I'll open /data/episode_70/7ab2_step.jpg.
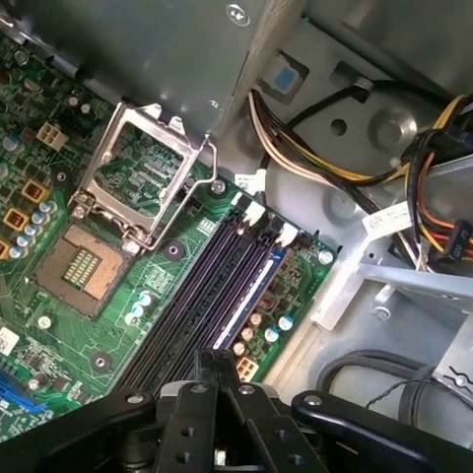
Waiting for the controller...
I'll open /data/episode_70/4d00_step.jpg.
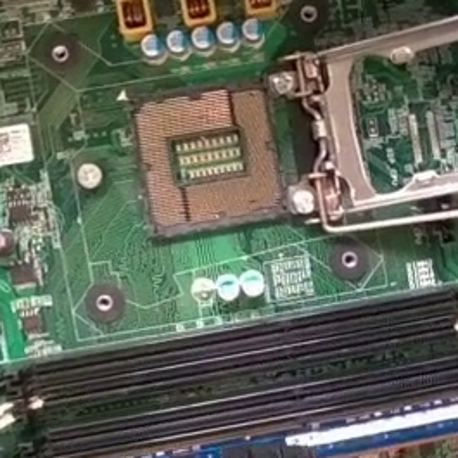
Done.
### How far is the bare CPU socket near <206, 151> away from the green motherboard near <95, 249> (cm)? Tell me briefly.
Around 4.4 cm.

